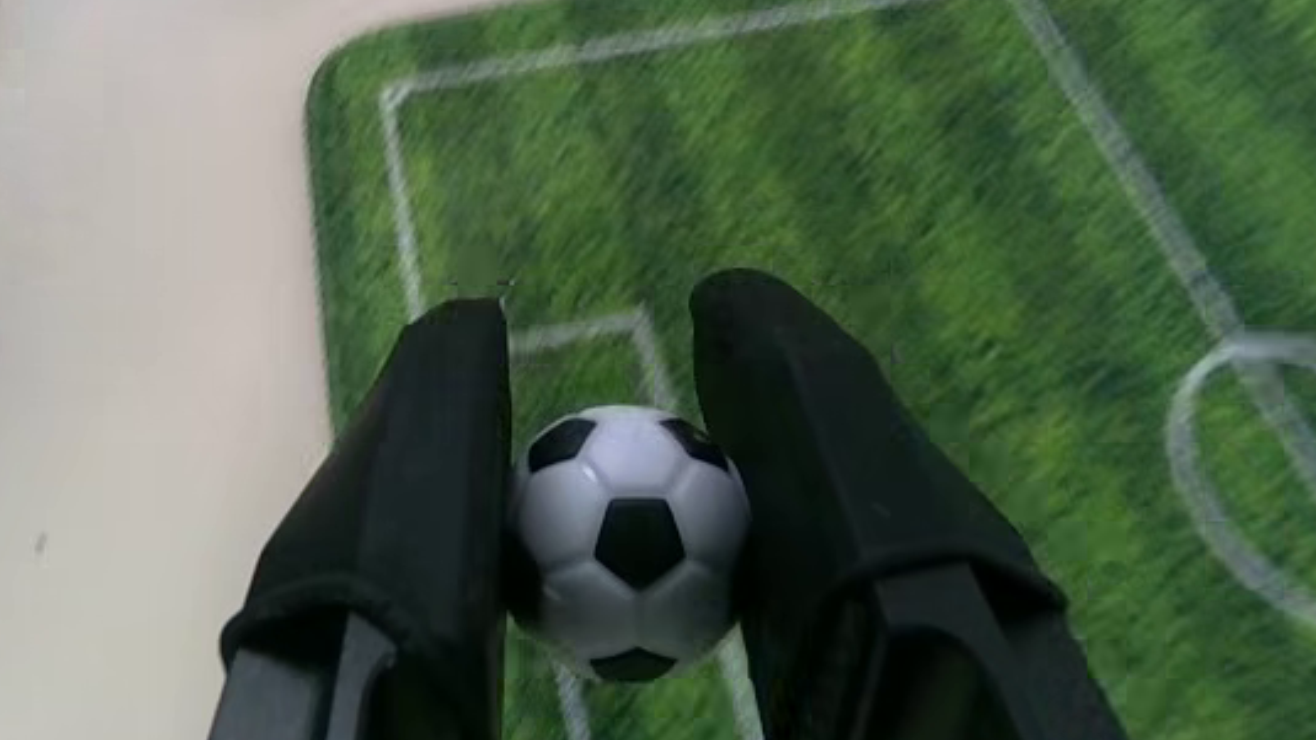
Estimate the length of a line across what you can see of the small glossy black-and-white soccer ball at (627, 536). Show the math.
Real size: about 2.2 cm
Opposite edges: (618, 680), (636, 408)
Size in pixels = sqrt((636 - 618)^2 + (680 - 408)^2) = 273 px
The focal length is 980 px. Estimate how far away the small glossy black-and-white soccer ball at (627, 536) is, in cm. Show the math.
Depth = focal length * real size / size in pixels = 980 * 2.2 / 273 = 7.9 cm
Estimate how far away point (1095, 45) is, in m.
0.152
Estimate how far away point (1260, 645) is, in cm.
10.8
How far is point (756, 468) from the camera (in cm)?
7.6
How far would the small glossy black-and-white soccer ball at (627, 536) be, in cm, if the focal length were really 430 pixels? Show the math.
Depth = focal length * real size / size in pixels = 430 * 2.2 / 273 = 3.5 cm
